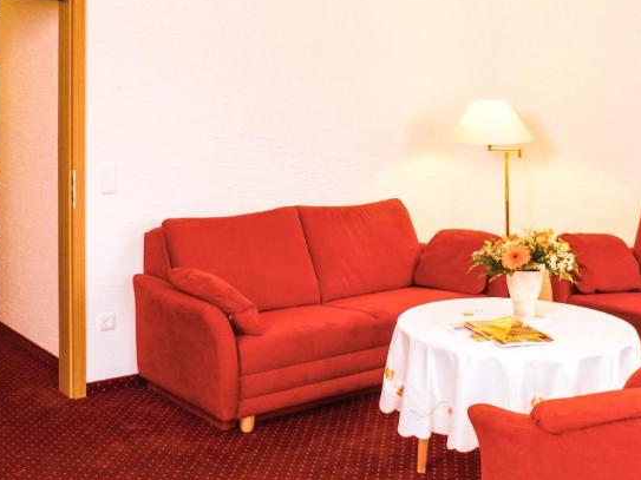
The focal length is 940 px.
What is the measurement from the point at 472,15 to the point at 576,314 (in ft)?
9.65

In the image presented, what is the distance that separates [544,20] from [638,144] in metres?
1.05

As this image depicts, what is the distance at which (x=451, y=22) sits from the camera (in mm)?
6291

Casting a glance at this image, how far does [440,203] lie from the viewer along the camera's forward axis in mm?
6413

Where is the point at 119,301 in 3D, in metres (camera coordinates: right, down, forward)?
(-1.08, 0.33, 5.03)

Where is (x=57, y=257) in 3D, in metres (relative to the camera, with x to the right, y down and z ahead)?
(-1.48, 0.10, 5.27)

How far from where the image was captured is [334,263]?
528cm

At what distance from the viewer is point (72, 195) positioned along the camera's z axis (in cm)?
481

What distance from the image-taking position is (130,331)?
5085mm

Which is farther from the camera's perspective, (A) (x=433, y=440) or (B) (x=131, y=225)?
(B) (x=131, y=225)

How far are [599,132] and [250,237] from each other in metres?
2.35

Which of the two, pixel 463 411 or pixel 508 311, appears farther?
pixel 508 311

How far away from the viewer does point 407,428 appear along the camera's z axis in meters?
3.58

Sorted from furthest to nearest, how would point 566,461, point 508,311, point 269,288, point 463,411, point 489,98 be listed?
1. point 489,98
2. point 269,288
3. point 508,311
4. point 463,411
5. point 566,461

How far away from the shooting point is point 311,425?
14.7ft

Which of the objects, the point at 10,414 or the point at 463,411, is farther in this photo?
the point at 10,414

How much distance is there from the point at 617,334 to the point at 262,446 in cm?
162

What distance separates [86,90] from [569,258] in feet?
8.34

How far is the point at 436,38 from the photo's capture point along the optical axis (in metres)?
6.23

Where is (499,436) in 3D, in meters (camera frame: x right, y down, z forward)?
(0.50, 0.55, 2.57)

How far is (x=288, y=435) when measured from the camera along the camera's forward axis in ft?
14.2

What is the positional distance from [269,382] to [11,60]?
2922 millimetres

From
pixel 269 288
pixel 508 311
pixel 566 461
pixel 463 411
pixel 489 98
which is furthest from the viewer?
pixel 489 98
